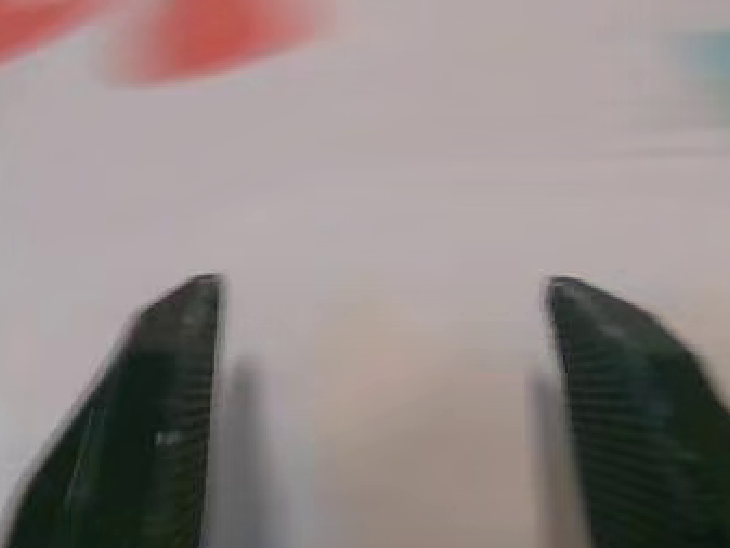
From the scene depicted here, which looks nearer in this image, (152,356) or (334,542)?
(152,356)

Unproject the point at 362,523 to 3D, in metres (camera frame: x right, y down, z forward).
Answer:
(0.000, 0.031, 0.111)

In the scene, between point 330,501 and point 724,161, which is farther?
point 724,161

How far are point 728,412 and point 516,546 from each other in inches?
1.31

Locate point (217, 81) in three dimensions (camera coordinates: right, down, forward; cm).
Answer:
(-3.0, -4.0, 17.6)

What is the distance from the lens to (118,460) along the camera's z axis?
7.6 centimetres

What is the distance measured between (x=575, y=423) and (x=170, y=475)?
47 mm

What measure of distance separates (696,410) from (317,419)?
5.2 centimetres

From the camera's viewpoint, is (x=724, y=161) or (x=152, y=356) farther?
(x=724, y=161)

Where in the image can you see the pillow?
(336, 115)

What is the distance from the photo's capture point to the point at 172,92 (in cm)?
17.7

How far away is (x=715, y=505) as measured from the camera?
7.5 centimetres

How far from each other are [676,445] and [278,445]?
0.06 meters

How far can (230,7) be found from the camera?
19.2 cm

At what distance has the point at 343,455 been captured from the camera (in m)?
0.12

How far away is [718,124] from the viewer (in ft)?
0.53

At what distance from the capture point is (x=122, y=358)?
8.6cm

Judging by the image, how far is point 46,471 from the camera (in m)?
0.08
